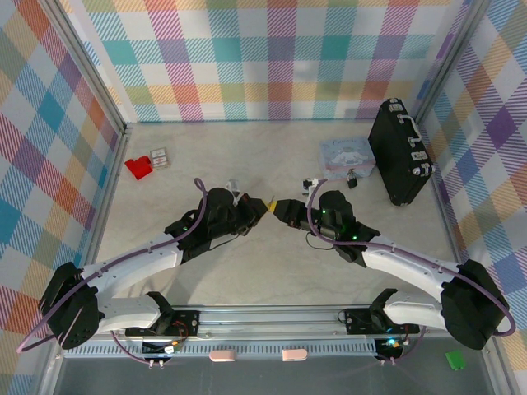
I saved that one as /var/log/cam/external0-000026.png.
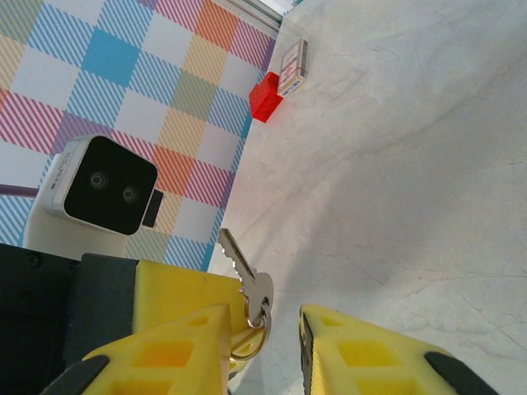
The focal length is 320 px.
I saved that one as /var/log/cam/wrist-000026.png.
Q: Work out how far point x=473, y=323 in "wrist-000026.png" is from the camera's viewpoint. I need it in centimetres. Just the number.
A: 22.3
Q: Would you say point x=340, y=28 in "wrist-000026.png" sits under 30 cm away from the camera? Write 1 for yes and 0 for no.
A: 0
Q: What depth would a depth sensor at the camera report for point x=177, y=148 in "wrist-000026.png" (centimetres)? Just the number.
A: 69.6
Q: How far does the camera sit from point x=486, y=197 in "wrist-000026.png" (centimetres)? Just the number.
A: 24.0
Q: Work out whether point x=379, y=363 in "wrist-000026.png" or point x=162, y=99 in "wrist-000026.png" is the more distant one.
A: point x=162, y=99 in "wrist-000026.png"
